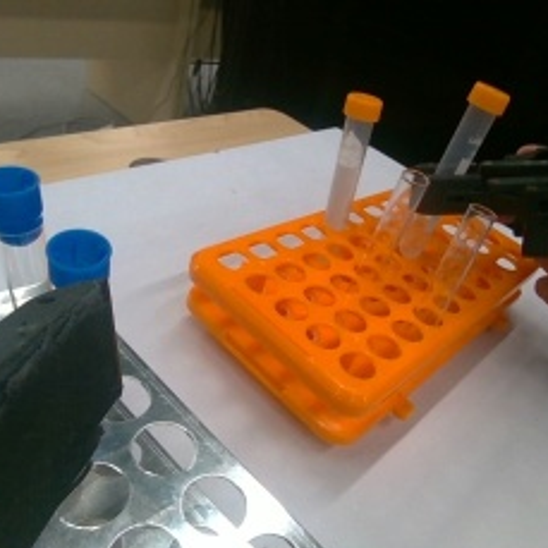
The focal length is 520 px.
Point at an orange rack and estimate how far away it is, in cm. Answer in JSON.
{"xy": [333, 331], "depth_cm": 26.1}
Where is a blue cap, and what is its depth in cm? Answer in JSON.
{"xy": [80, 250], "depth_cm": 13.7}
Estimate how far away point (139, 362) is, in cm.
17.8
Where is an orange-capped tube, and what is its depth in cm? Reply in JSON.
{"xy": [362, 108], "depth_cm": 29.8}
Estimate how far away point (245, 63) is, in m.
1.391
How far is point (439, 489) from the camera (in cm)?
26.3
